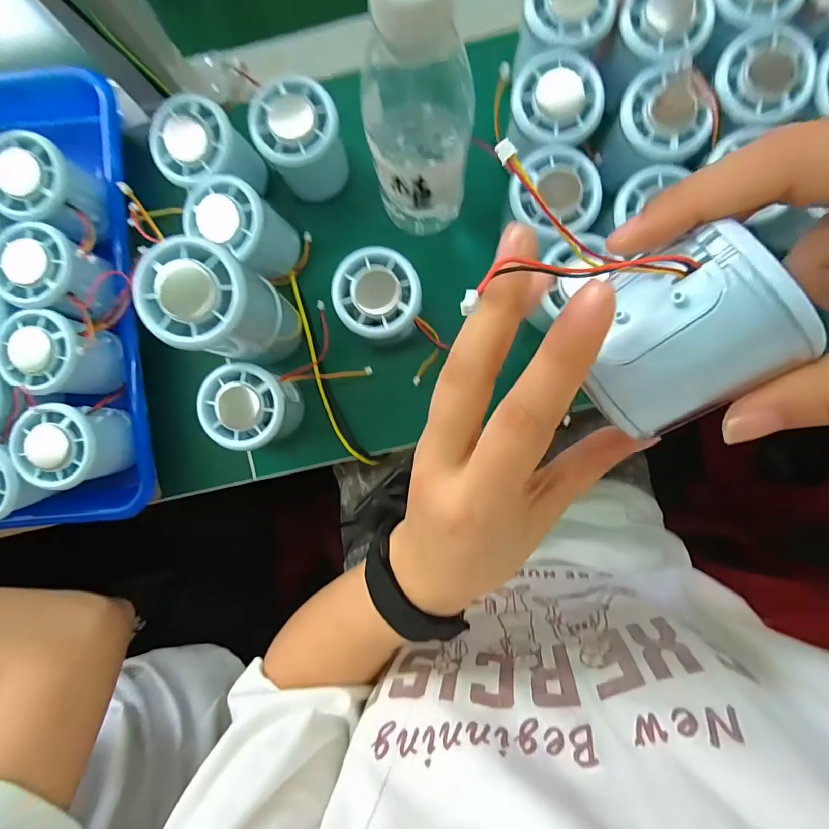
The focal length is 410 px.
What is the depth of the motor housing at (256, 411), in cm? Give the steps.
Edges: (196, 406), (304, 406)
True span: about 7.8 cm
Span in pixels = 304 - 196 = 108 px
Depth = focal length * true span / span in pixels = 410 * 7.8 / 108 = 29.6 cm
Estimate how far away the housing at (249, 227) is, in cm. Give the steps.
Edges: (188, 192), (301, 255)
True span: about 9.1 cm
Span in pixels = sqrt((301 - 188)^2 + (255 - 192)^2) = 129 px
Depth = focal length * true span / span in pixels = 410 * 9.1 / 129 = 28.9 cm
